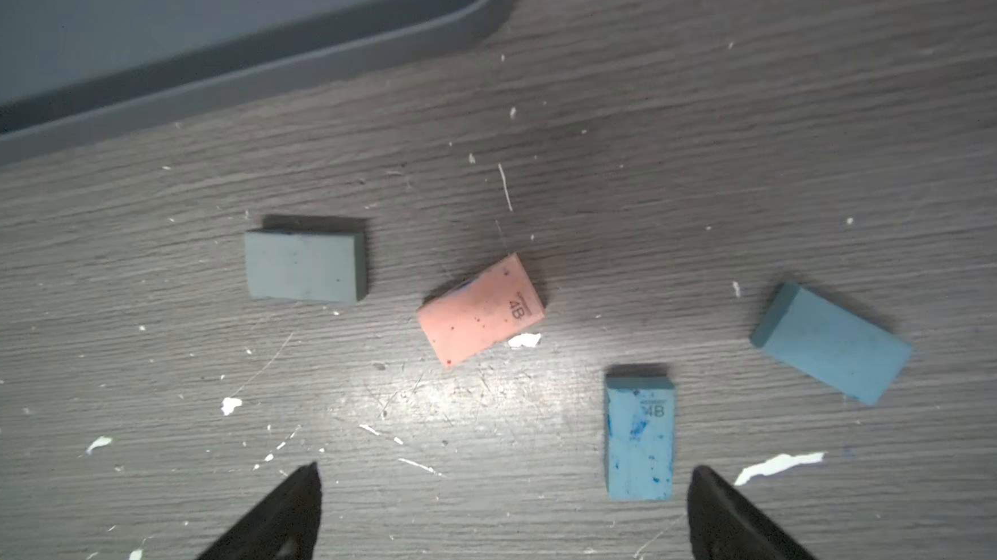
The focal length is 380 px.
The grey eraser at <300, 267> left of the gripper?
Answer: yep
Does the TCP fall short of the salmon eraser at <493, 304> after 100 mm along its heading?
Answer: nope
The grey eraser at <300, 267> — how far ahead of the fingertips along the approach axis? Roughly is fine. Answer in a sentence.
Answer: The approach-axis offset between the TCP and the grey eraser at <300, 267> is 69 mm.
Tell me the up/down offset of the grey eraser at <300, 267> relative to the end effector's line of sight in the wrist image. Roughly is fine. Answer in a sentence.
Answer: On the wrist cam picture, the grey eraser at <300, 267> is away from where the fingers aim, vertically, by 21 mm up.
how to center the jaws on the salmon eraser at <493, 304>? left or right, up or down, how much
Roughly is fine. Answer in a sentence.
Answer: Pointing the fingers straight at the salmon eraser at <493, 304> calls for a shift of 8 mm to the left and 12 mm up.
